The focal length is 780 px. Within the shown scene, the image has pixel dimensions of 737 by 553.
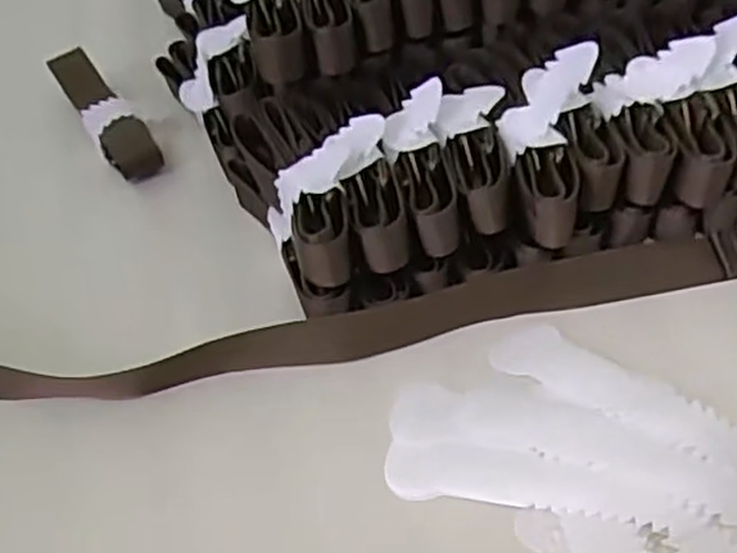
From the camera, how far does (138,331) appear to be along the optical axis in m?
0.562

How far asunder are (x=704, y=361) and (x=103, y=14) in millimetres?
739

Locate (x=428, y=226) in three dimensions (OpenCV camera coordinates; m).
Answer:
(0.039, -0.029, 0.525)

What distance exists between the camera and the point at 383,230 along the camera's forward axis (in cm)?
51.6

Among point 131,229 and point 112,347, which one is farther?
point 131,229

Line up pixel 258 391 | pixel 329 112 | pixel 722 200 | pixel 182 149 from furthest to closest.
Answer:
1. pixel 182 149
2. pixel 329 112
3. pixel 722 200
4. pixel 258 391

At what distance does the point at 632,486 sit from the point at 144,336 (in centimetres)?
34.4

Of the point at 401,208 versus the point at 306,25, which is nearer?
the point at 401,208

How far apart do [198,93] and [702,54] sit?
0.405 meters

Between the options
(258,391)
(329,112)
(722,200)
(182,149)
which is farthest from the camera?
(182,149)

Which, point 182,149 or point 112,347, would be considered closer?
point 112,347

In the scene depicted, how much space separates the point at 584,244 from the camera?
0.549 m

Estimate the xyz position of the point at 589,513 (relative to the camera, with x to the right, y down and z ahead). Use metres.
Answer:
(0.121, 0.130, 0.411)

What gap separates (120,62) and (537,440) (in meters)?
0.592

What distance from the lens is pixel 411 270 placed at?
53.0 centimetres

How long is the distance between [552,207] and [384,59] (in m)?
0.220

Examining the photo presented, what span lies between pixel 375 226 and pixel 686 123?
0.731 feet

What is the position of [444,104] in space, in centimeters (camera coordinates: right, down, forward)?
(5.4, -11.6, 58.1)

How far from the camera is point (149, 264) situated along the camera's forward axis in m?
0.614

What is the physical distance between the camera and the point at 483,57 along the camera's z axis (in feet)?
2.076

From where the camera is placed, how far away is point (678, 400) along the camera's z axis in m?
0.461

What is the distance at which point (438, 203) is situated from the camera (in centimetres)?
52.4

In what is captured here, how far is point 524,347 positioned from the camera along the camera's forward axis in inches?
20.08
